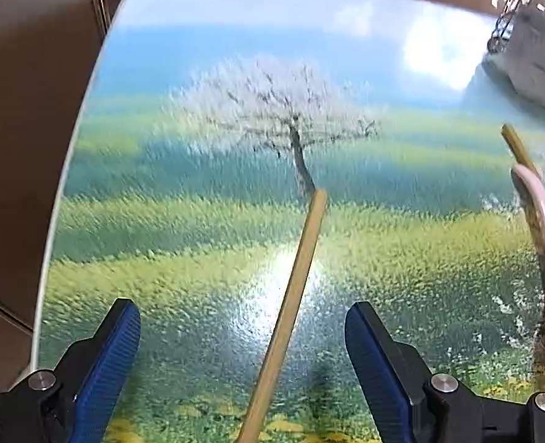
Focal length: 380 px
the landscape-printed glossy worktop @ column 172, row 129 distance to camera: 20.4 cm
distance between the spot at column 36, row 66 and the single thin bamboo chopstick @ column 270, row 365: 29.7 cm
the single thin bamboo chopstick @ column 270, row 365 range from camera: 14.1 cm
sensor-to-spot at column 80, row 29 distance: 28.0 cm
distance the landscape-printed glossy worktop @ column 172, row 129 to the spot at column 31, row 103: 17.8 cm
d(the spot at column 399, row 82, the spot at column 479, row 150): 7.5 cm
